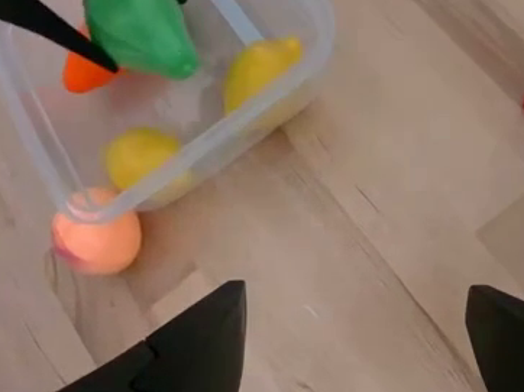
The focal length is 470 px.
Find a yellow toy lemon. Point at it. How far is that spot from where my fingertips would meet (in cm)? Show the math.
Where the fingertips would meet: at (353, 304), depth ~ 10.9 cm
Yellow toy lemon: at (268, 58), depth ~ 25.2 cm
Ahead = object depth - fingertip depth = 25.2 - 10.9 = 14.3 cm
Right of the fingertips ~ -3.2 cm
Down from the fingertips ~ -10.8 cm
Straight-line distance = sqrt(ahead**2 + right**2 + down**2) = sqrt(14.3**2 + (-3.2)**2 + (-10.8)**2) = 18.2 cm
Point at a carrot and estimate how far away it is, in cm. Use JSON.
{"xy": [87, 75], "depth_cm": 29.3}
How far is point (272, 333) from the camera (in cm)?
27.4
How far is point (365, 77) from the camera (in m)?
0.28
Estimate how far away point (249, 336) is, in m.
0.28
